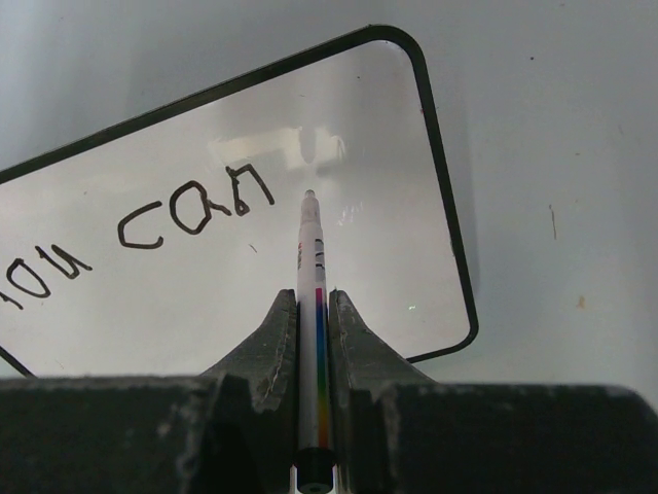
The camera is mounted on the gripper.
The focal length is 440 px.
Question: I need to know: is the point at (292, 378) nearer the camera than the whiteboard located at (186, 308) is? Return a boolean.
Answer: true

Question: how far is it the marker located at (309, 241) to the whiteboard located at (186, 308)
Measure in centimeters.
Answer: That's roughly 12.9 centimeters.

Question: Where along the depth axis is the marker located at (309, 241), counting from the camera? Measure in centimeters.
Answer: I'd estimate 16.4 centimeters.

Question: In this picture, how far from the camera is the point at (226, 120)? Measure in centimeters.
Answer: That's 19.8 centimeters.

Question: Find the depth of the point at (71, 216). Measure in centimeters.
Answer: Around 22.2 centimeters.

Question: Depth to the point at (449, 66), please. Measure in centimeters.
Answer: Maybe 35.3 centimeters.

